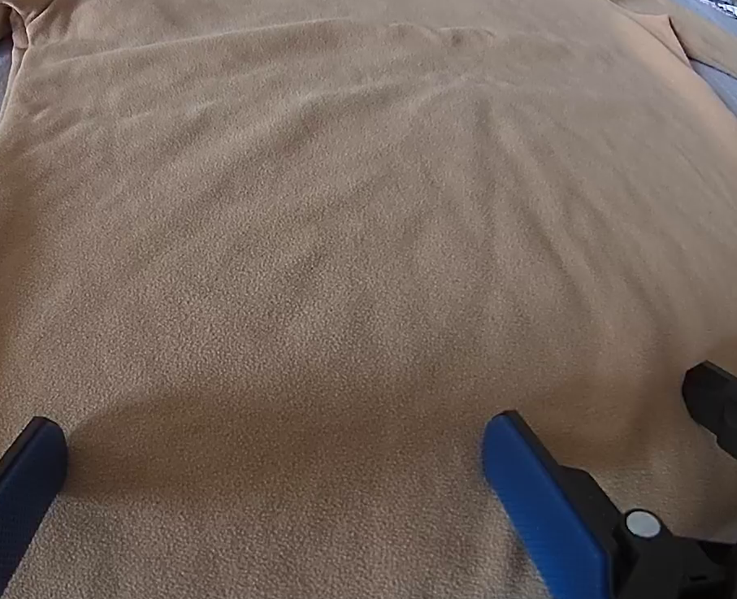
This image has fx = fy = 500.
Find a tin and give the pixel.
This photo doesn't show any tin.
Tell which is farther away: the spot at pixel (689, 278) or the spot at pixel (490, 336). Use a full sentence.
Of the spot at pixel (689, 278) and the spot at pixel (490, 336), the one farther from the camera is the spot at pixel (689, 278).
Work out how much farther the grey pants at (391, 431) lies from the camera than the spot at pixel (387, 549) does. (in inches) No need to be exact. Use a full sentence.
I don't see any grey pants in this image.
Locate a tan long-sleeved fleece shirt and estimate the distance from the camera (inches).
(278, 173), 6 in
